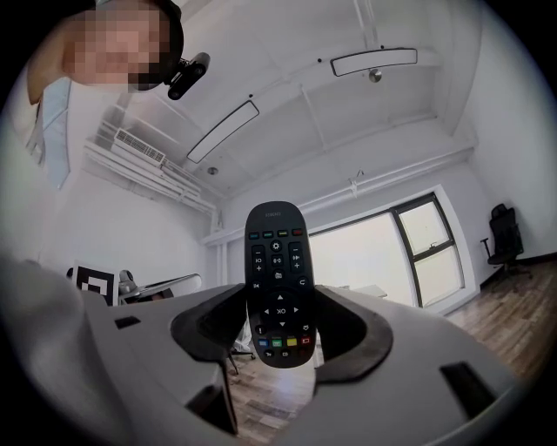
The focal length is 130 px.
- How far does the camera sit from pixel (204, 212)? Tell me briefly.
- 2.9 m.
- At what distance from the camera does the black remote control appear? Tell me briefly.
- That's 0.1 m.
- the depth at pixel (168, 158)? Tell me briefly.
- It's about 1.9 m away.
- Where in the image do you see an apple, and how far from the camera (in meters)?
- There isn't an apple in this view.
